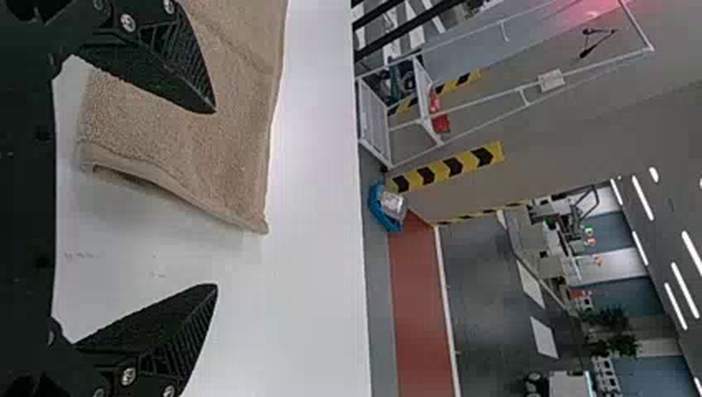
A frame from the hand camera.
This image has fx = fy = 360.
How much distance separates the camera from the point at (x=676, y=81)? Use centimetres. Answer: 170.7cm
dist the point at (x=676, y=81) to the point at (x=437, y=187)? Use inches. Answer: 52.2in
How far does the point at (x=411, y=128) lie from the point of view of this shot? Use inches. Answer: 101.6in
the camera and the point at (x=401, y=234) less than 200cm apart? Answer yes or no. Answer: No
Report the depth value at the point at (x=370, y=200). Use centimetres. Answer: 224.1cm
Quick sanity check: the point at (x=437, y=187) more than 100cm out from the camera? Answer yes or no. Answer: Yes
